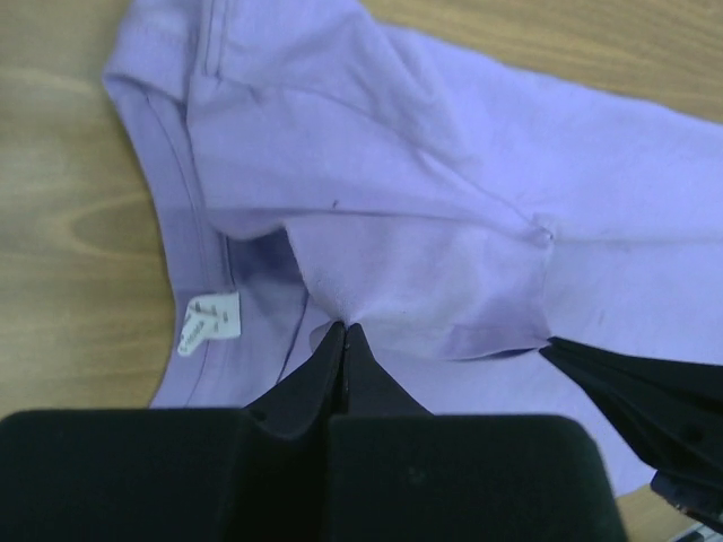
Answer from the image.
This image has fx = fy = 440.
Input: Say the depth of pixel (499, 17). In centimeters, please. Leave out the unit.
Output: 24.8
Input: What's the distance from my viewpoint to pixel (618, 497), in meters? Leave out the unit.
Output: 0.472
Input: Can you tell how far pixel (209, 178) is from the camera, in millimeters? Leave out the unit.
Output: 191
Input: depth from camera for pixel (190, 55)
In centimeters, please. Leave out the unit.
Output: 17.3
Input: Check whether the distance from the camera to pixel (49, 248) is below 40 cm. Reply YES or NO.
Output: YES.
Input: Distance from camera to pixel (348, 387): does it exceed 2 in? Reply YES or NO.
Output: YES.
